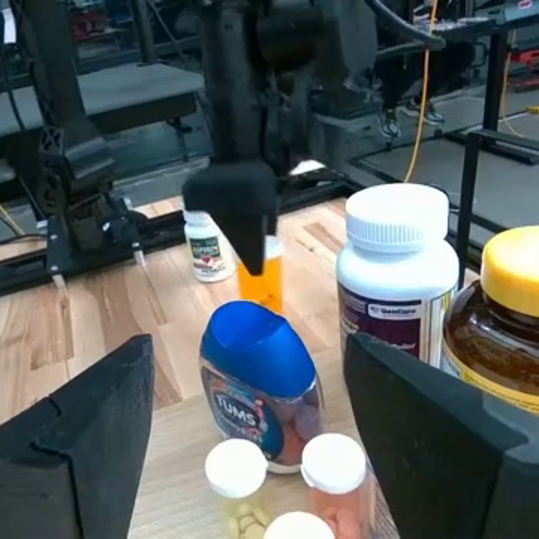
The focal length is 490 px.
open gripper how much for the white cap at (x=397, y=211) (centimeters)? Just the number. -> 4.8
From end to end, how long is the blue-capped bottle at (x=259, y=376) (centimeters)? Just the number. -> 9.6
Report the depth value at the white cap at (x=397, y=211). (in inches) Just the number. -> 9.5
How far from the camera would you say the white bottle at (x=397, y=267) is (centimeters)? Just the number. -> 24.2
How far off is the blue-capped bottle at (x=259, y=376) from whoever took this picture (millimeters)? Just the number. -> 232
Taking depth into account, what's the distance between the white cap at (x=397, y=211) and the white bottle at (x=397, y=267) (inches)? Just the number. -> 1.1
